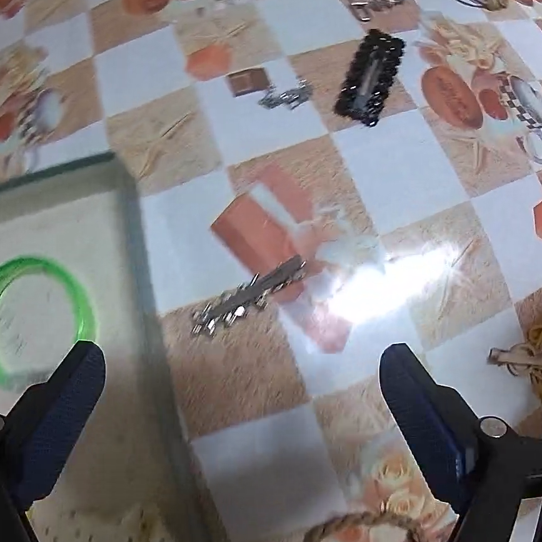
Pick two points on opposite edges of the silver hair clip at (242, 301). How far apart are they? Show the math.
Physical span ≈ 6.9 cm
Edge pixels: (191, 333), (306, 264)
Apparent span = √((306 − 191)² + (333 − 264)²) = 134 px
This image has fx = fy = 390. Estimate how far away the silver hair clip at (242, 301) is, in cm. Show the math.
Depth = focal length × physical span ÷ apparent span = 390 × 6.9 ÷ 134 = 20.1 cm
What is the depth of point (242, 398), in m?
0.18
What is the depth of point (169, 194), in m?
0.22
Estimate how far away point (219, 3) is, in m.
0.26
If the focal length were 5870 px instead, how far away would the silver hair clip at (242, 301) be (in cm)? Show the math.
Depth = focal length × physical span ÷ apparent span = 5870 × 6.9 ÷ 134 = 302.3 cm
